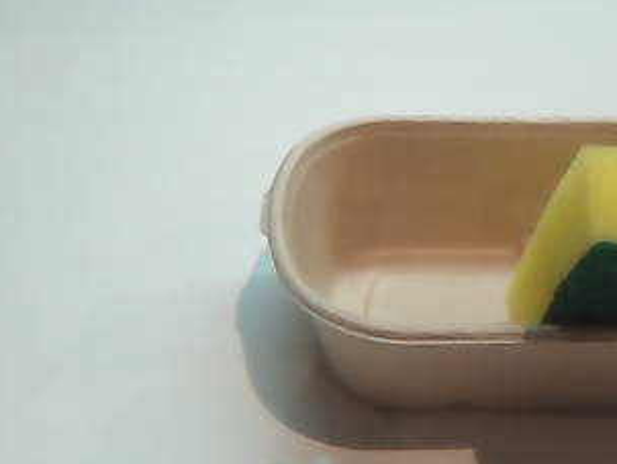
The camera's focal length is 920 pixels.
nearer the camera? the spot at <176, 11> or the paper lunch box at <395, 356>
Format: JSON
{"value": "paper lunch box at <395, 356>"}

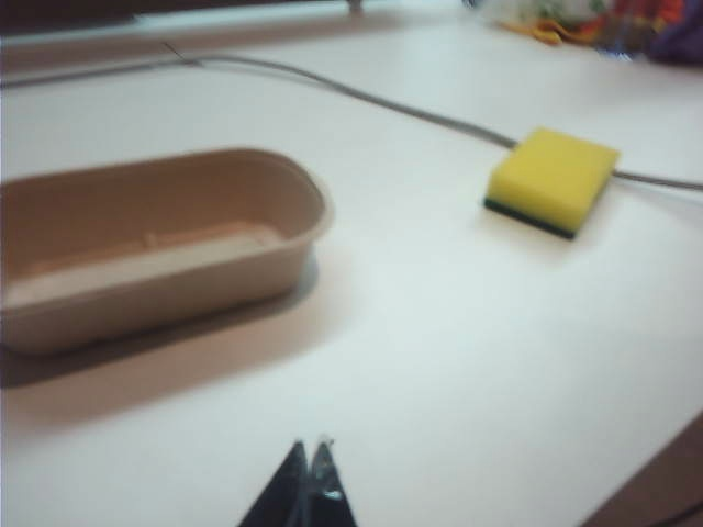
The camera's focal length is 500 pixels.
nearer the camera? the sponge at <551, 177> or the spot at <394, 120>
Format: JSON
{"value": "sponge at <551, 177>"}

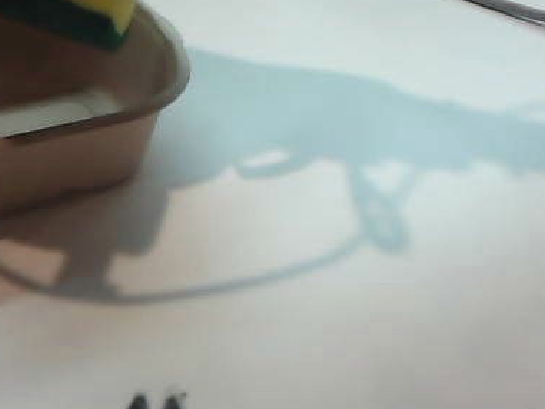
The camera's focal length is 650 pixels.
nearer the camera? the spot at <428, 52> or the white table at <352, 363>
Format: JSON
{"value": "white table at <352, 363>"}

